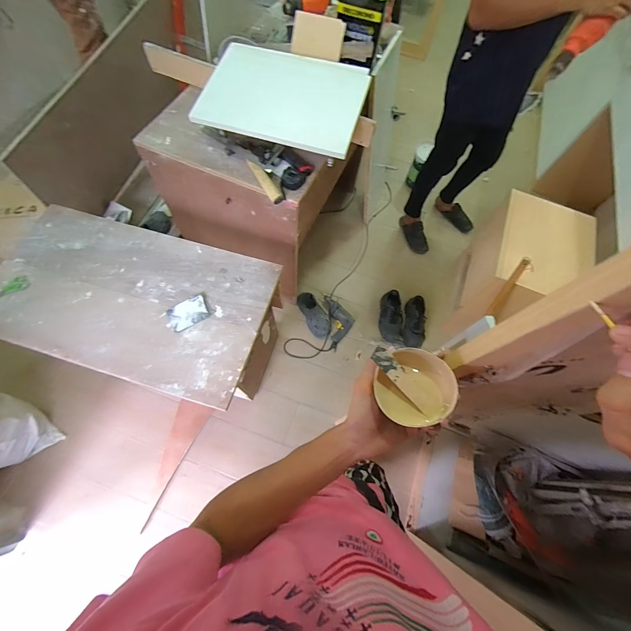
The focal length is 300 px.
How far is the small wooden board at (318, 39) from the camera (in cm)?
108.4
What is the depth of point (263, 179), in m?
0.962
